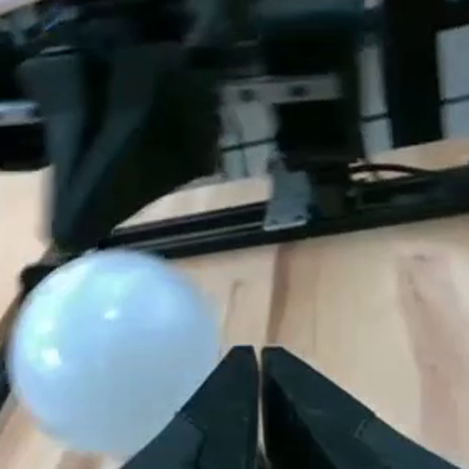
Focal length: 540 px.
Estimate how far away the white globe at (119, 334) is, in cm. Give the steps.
Real span ~ 5.6 cm
Edges: (41, 425), (176, 269)
Apparent span = sqrt((176 - 41)**2 + (425 - 269)**2) = 206 px
Distance = focal length * real span / apparent span = 540 * 5.6 / 206 = 14.7 cm
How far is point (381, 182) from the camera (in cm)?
64.7
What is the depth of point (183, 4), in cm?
21.9
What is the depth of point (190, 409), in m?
0.075
